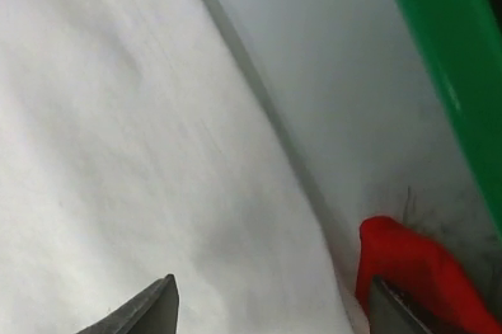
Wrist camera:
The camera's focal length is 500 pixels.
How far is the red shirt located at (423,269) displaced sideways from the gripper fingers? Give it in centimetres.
Right: 4.3cm.
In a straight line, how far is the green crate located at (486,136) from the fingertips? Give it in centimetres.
8.4cm.
